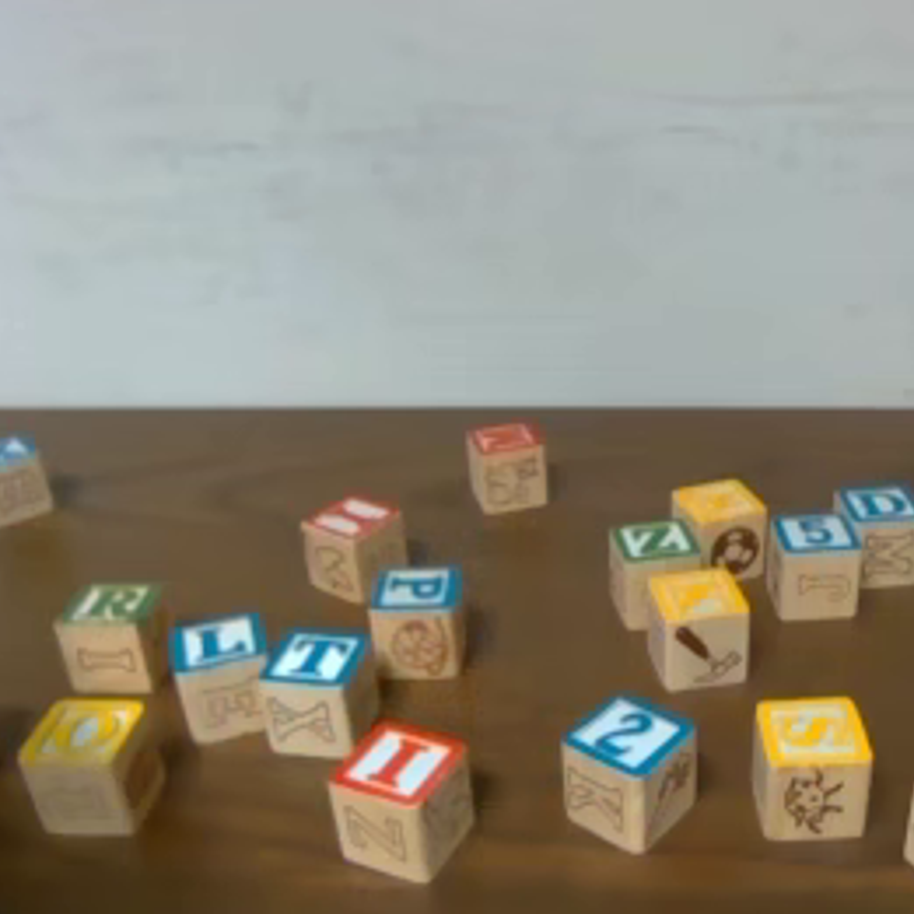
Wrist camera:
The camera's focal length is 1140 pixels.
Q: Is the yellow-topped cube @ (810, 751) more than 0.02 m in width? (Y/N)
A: Y
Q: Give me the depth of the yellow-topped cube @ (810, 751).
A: 0.32 m
